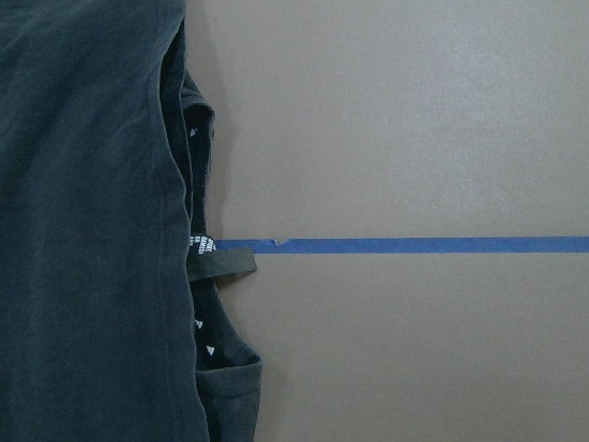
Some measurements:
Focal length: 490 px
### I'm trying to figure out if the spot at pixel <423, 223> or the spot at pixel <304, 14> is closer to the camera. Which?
The spot at pixel <423, 223>.

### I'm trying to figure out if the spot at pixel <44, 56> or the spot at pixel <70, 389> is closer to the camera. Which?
The spot at pixel <70, 389>.

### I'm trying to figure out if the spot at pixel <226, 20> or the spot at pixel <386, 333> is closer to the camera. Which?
The spot at pixel <386, 333>.

